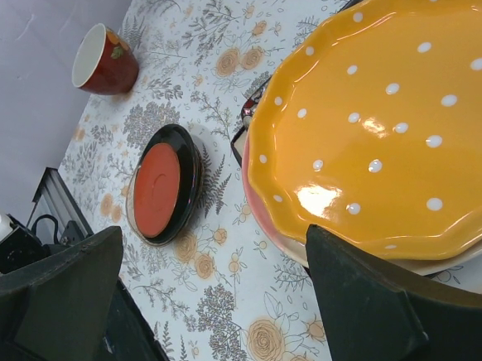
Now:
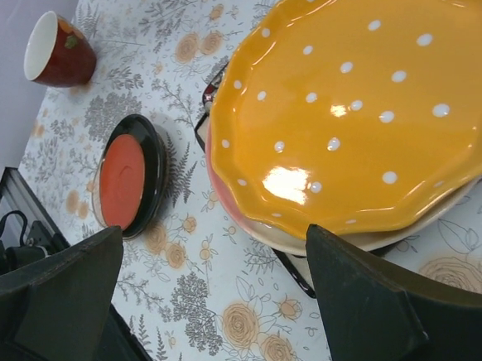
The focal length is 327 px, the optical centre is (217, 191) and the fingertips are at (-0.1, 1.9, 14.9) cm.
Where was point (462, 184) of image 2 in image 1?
out of view
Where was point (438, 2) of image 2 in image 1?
out of view
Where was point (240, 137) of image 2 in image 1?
[278, 153]
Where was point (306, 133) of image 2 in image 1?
[347, 153]
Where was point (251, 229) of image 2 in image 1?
[284, 246]
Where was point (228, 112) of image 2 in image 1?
[267, 127]
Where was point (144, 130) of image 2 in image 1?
[181, 140]
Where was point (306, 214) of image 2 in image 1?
[343, 235]
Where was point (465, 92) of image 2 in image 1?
out of view
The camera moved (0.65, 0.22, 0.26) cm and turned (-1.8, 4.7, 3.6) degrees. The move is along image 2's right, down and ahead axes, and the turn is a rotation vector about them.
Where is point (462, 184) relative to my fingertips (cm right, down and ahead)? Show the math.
In image 1: out of view, so can't triangulate
Depth ≈ 15.4 cm
Right of the camera ≈ 11.7 cm
Down from the camera ≈ -0.3 cm
Offset = (right, down, depth) − fingertips = (11.7, -0.3, 15.4) − (-0.1, 1.9, 14.9) = (11.8, -2.2, 0.5) cm
Would the fingertips close on that exact spot? no
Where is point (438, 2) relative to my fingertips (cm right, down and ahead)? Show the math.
In image 1: out of view, so can't triangulate
Depth ≈ 19.3 cm
Right of the camera ≈ 13.3 cm
Down from the camera ≈ -11.3 cm
Offset = (right, down, depth) − fingertips = (13.3, -11.3, 19.3) − (-0.1, 1.9, 14.9) = (13.4, -13.2, 4.4) cm
Would the fingertips close on that exact spot? no
